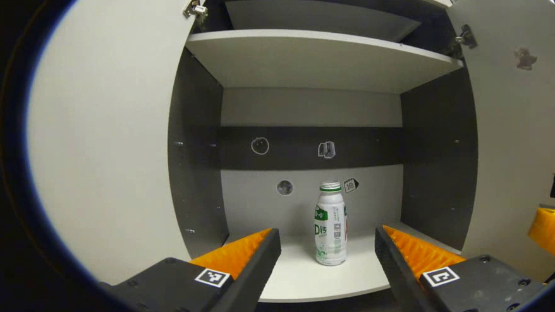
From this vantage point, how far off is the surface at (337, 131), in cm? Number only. 32.8
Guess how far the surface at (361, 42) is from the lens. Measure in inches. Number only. 6.2
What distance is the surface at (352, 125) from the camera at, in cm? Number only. 32.6
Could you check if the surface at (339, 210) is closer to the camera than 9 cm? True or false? false
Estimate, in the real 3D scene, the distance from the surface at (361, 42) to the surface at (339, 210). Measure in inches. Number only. 8.3
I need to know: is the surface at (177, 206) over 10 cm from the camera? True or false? true
